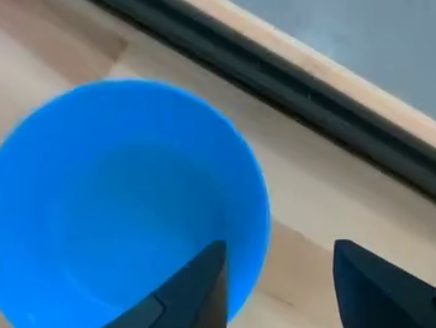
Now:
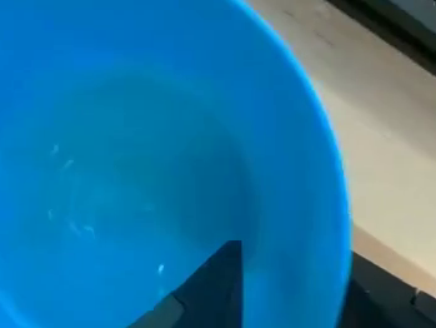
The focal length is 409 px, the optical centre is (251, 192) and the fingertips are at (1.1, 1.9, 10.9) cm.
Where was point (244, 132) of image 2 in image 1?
[214, 170]
